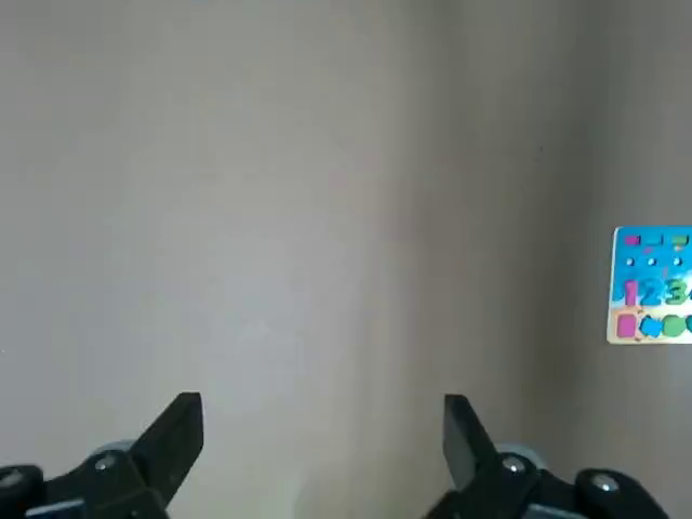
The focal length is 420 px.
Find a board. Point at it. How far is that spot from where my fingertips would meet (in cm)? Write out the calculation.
Where the fingertips would meet: pixel (325, 401), depth: about 15.6 cm
Board: pixel (651, 283), depth: about 62.3 cm
Forward = object depth - fingertip depth = 62.3 - 15.6 = 46.7 cm
Right of the fingertips: about 46.4 cm
Down from the fingertips: about -2.3 cm
Straight-line distance = sqrt(forward^2 + right^2 + down^2) = sqrt(46.7^2 + 46.4^2 + (-2.3)^2) = 65.9 cm
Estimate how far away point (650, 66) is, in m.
0.59
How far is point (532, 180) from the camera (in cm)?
60.8
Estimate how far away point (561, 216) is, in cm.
61.4
